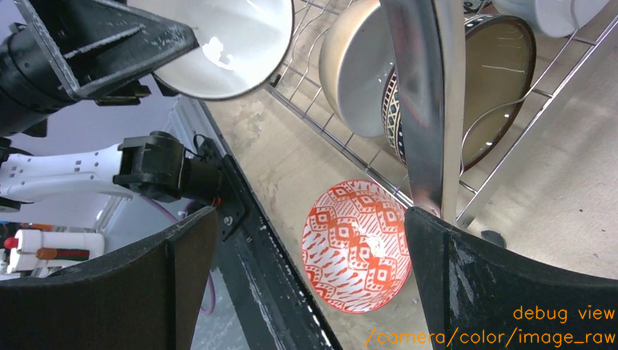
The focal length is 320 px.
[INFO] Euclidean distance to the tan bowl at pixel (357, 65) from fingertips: 126 mm
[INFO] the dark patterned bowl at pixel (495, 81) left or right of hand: right
